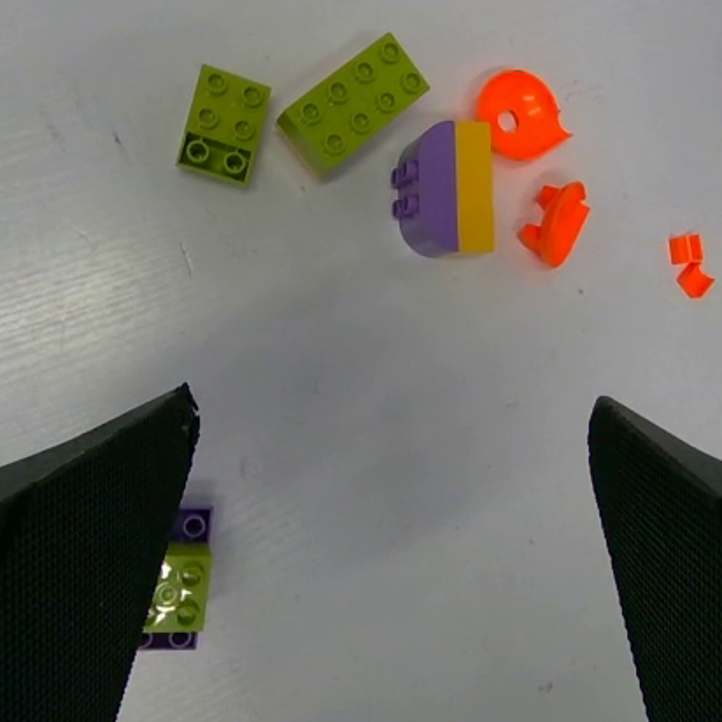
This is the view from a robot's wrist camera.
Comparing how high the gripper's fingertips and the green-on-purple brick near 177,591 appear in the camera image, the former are higher.
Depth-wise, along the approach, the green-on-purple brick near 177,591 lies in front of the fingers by 11mm.
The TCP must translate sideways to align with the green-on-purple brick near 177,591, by 92mm to the left.
